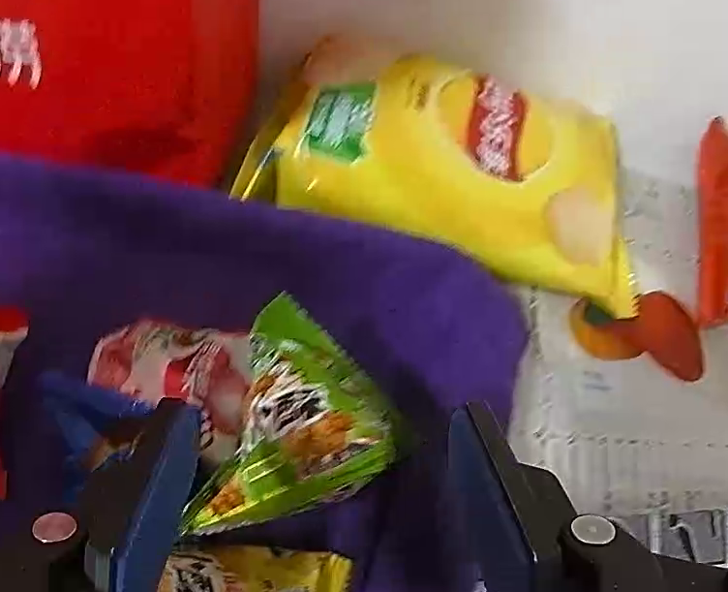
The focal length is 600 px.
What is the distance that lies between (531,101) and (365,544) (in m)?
0.220

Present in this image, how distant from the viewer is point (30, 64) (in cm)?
19.0

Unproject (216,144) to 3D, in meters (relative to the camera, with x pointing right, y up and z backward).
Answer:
(-0.062, 0.063, -0.240)

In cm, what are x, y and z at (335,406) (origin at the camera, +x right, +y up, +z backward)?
(-0.7, -2.8, -15.1)

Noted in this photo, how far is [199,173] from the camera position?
0.775ft

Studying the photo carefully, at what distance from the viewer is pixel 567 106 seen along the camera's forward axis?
0.292 m

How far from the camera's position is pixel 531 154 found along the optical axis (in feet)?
0.870

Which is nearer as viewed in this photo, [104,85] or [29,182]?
[104,85]

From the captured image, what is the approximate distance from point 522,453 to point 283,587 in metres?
0.110

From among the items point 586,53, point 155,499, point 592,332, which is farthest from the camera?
point 586,53

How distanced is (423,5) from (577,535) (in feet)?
0.891

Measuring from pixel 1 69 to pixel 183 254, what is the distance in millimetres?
109

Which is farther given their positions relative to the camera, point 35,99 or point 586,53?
point 586,53

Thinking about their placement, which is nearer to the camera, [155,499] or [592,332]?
[155,499]

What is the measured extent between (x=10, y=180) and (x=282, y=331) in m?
0.150

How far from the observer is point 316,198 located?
0.793 ft

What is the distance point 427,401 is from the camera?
0.210 meters

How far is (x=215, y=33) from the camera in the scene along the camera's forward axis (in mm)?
205

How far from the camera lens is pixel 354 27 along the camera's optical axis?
292 millimetres

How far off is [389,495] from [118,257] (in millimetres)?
146

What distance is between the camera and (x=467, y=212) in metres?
0.248

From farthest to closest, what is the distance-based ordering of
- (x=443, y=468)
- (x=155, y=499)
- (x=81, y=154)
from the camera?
(x=81, y=154) → (x=443, y=468) → (x=155, y=499)

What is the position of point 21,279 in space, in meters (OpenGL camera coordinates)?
(-0.146, 0.005, -0.226)
